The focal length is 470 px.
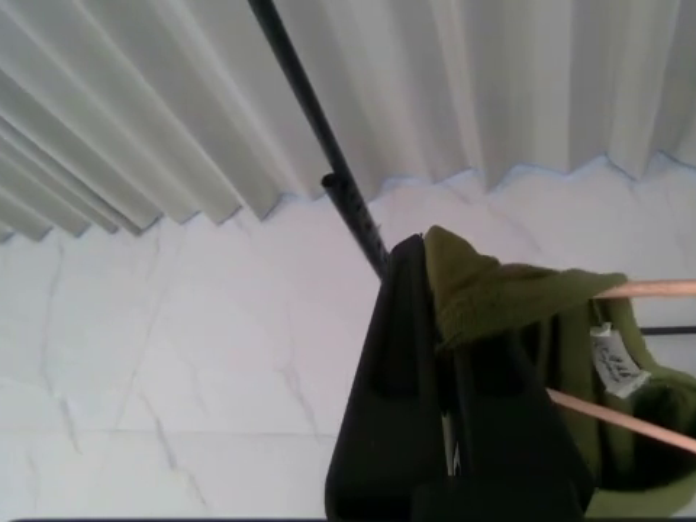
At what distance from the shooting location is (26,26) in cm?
114.3

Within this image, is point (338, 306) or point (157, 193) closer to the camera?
point (338, 306)

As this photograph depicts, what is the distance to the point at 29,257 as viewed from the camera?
2008 millimetres

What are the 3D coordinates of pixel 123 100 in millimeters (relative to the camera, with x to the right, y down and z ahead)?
(-612, -442, 1337)

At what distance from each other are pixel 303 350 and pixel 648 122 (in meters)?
1.106

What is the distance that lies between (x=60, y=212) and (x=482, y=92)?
1613 mm

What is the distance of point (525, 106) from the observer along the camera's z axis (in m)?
1.211

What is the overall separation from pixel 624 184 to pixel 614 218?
121 mm

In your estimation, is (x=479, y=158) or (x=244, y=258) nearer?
(x=479, y=158)

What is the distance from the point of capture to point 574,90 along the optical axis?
1112mm

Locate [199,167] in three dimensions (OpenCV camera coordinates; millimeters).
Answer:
(-477, -304, 1565)

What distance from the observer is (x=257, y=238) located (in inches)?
64.92

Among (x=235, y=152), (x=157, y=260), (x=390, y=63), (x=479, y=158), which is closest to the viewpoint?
(x=390, y=63)

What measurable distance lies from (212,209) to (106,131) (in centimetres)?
40.0

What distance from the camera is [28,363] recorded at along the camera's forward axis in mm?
1686

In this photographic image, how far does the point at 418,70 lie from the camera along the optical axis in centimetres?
115.2

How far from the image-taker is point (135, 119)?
54.78 inches

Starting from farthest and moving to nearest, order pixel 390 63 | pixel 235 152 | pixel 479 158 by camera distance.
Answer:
pixel 235 152 > pixel 479 158 > pixel 390 63

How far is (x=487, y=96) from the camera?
115.8 cm

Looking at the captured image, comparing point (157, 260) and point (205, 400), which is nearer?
point (205, 400)

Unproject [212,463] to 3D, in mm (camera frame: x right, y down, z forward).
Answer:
(-358, 542, 1275)

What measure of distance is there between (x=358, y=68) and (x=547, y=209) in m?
0.666

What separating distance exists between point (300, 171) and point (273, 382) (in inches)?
26.13
